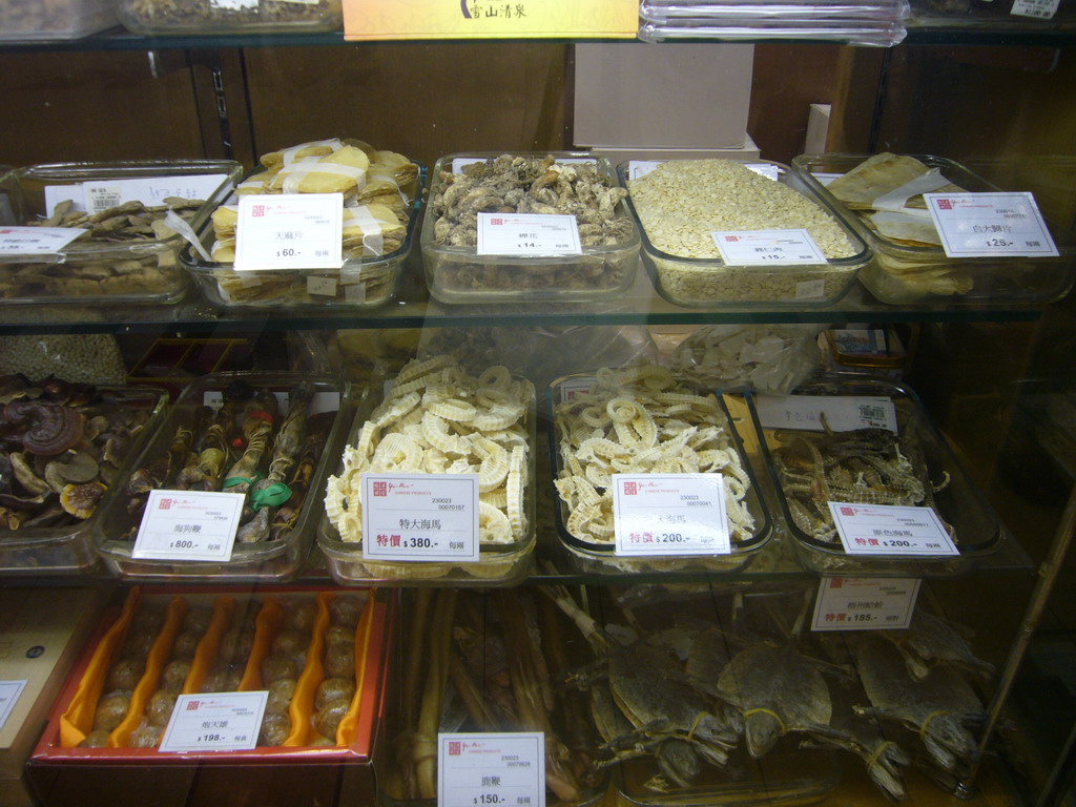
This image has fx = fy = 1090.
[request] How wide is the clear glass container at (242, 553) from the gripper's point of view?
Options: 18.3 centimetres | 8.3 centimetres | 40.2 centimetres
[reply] 18.3 centimetres
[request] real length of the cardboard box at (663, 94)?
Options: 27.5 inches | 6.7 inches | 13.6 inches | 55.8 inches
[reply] 6.7 inches
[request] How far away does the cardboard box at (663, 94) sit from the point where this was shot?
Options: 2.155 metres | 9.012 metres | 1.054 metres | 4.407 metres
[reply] 1.054 metres
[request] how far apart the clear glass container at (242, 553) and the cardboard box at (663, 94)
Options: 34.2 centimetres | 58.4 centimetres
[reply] 58.4 centimetres
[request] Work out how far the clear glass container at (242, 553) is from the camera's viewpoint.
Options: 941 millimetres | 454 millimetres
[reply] 941 millimetres
